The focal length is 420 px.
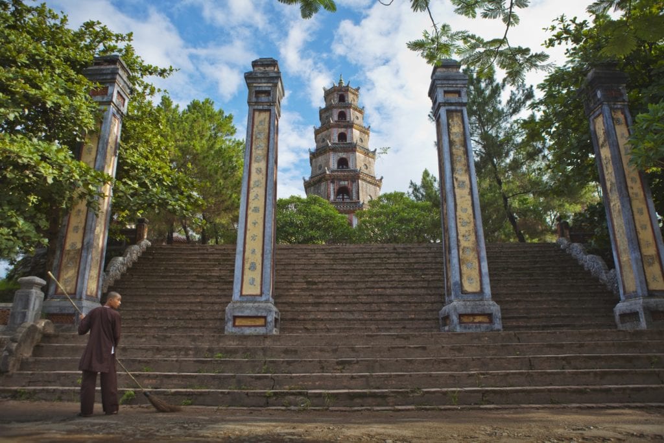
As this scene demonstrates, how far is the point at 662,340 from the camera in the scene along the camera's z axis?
5.84m

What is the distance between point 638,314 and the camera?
6891 mm

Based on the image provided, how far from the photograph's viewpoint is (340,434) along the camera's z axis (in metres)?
3.19

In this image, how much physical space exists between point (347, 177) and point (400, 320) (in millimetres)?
24052

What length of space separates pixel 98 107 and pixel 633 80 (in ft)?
35.5

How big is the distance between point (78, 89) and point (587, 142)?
10244mm

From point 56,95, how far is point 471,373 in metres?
7.42

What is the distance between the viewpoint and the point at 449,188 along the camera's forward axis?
26.6 feet

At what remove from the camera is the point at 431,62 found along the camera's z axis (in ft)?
10.8

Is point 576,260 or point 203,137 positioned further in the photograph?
point 203,137

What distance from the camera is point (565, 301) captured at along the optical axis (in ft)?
29.3

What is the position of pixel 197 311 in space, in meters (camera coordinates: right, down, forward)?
(-2.74, 1.83, 8.63)

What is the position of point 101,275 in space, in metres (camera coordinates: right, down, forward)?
(-4.14, 0.98, 7.62)

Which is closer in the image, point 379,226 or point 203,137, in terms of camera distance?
point 203,137

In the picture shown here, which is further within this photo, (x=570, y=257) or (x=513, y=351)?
(x=570, y=257)

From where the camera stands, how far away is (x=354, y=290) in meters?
9.70

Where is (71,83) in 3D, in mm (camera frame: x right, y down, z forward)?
(-4498, -2369, 7312)

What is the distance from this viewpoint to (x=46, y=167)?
6270mm

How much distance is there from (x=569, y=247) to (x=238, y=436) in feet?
37.2

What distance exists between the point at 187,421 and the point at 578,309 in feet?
25.9

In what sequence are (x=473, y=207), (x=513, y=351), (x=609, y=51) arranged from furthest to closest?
(x=473, y=207), (x=513, y=351), (x=609, y=51)

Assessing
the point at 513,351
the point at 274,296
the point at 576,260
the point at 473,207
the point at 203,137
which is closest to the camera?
the point at 513,351

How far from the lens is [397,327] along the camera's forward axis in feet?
26.5
